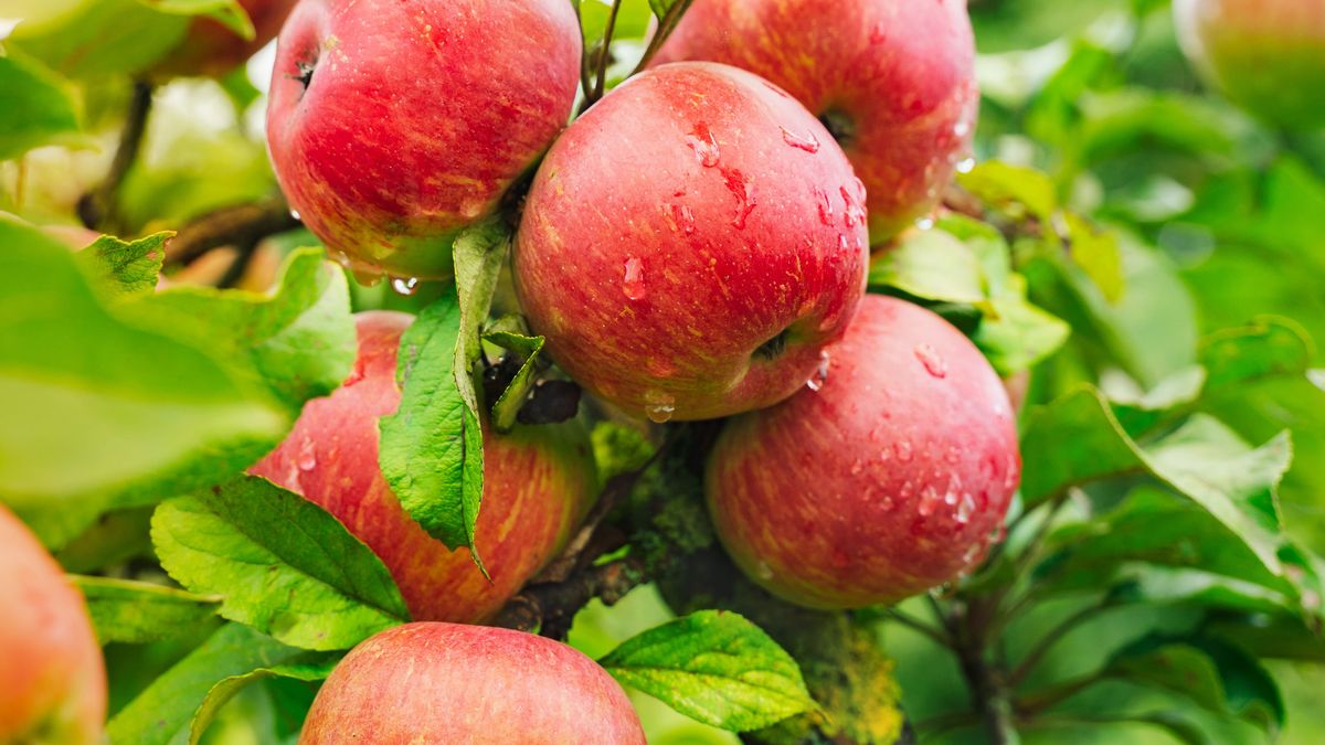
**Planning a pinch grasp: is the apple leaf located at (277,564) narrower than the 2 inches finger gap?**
Yes

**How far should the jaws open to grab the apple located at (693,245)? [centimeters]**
Approx. 7.4 centimeters

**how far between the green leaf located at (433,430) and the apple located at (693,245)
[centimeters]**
Approx. 6.7 centimeters

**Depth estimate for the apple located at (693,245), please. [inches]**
Approx. 14.3 inches

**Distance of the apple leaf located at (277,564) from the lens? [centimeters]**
Approx. 39.1 centimeters

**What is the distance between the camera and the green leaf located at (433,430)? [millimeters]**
Approx. 373 millimeters

